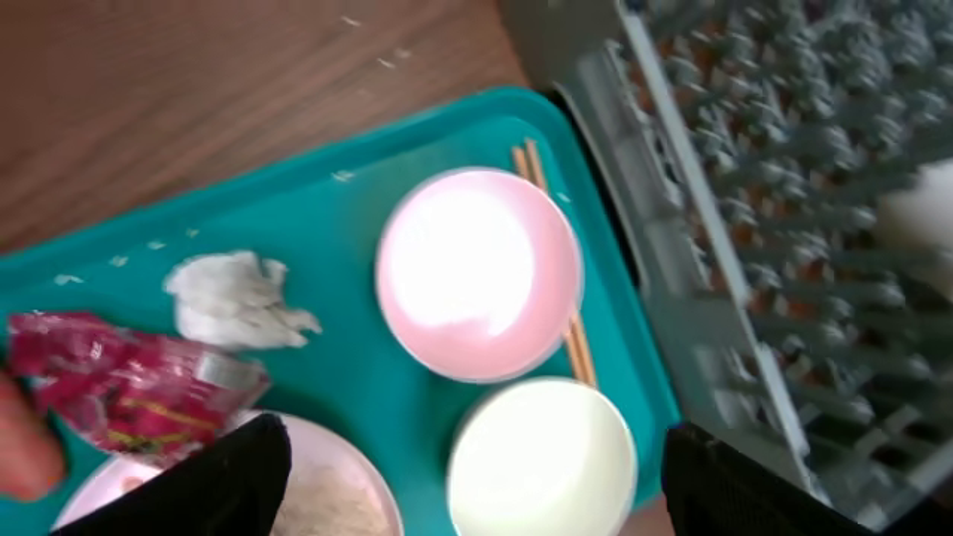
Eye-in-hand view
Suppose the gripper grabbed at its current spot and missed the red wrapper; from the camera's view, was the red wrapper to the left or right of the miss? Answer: left
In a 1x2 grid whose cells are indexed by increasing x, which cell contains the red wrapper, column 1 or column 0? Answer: column 0
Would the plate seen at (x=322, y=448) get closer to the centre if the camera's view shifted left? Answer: yes
